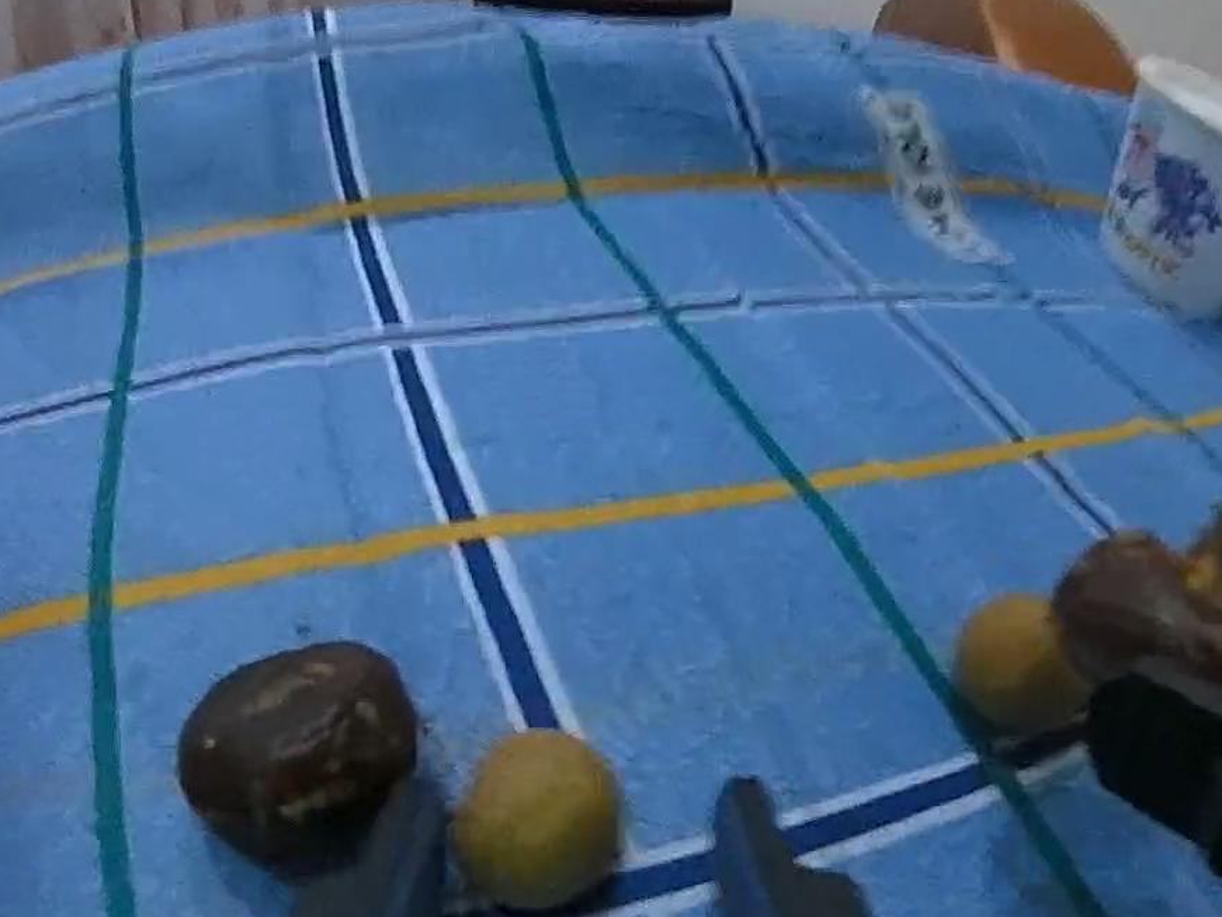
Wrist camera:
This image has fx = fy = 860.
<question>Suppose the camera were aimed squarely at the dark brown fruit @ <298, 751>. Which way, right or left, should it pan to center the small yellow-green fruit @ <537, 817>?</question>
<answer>right</answer>
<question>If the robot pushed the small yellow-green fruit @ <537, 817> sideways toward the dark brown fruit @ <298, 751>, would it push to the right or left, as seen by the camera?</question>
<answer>left</answer>
